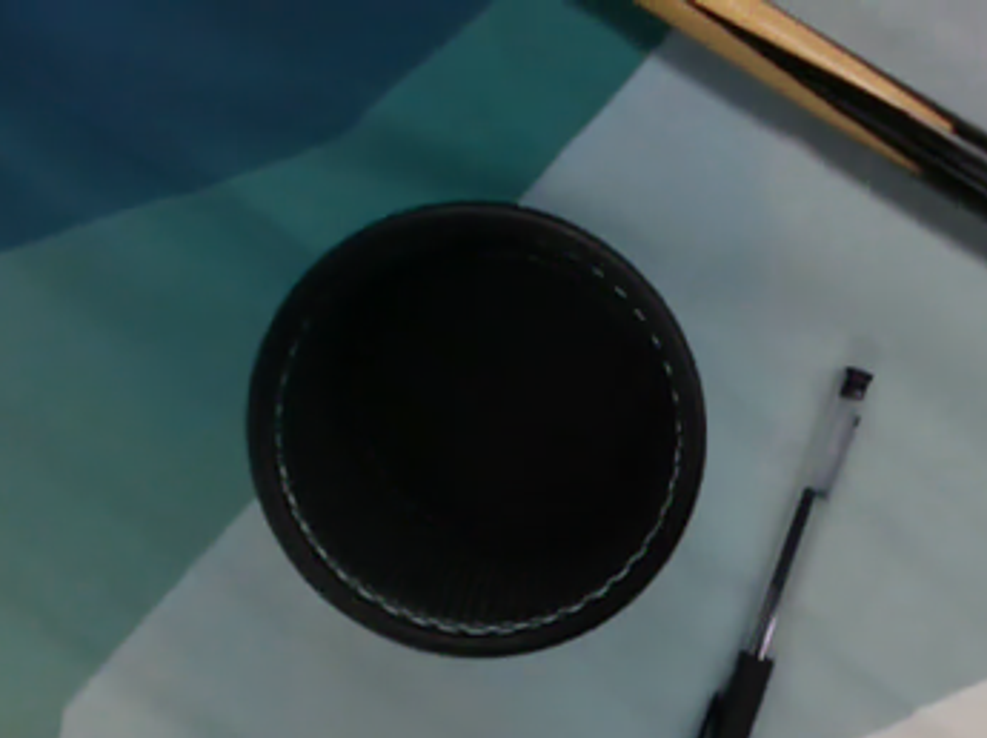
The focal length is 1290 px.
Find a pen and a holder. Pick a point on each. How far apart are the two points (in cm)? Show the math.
Pen: at (768, 619), depth ≈ 36.6 cm
Holder: at (473, 424), depth ≈ 34.8 cm
Difference in the image plane ≈ 9.7 cm
Depth difference = 36.6 - 34.8 = 1.8 cm
Straight-line distance = √(difference in the image plane² + depth difference²) = √(9.7² + 1.8²) = 9.9 cm
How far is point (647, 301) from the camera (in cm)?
25.3
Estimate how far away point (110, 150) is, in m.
0.332
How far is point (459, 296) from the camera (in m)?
0.342
